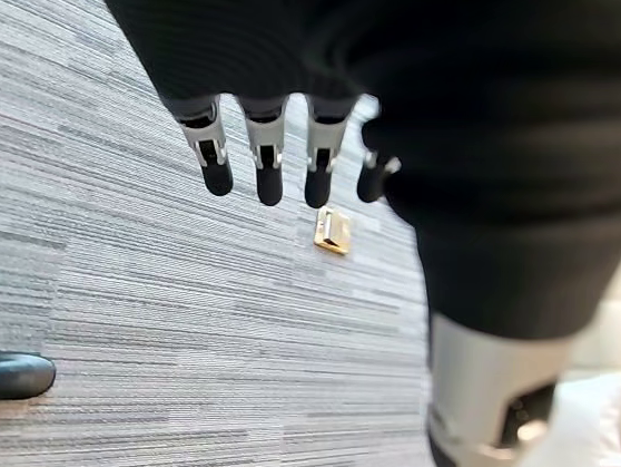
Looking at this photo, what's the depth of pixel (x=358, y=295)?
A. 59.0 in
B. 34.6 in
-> B. 34.6 in
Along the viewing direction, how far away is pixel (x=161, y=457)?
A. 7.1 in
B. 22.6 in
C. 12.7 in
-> B. 22.6 in
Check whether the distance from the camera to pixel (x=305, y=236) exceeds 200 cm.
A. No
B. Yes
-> A. No
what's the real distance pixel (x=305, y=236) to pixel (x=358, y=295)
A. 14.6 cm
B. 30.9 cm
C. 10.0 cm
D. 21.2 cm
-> D. 21.2 cm
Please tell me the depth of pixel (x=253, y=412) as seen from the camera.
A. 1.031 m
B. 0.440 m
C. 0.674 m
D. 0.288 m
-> C. 0.674 m
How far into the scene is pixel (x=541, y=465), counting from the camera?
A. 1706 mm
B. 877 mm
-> B. 877 mm
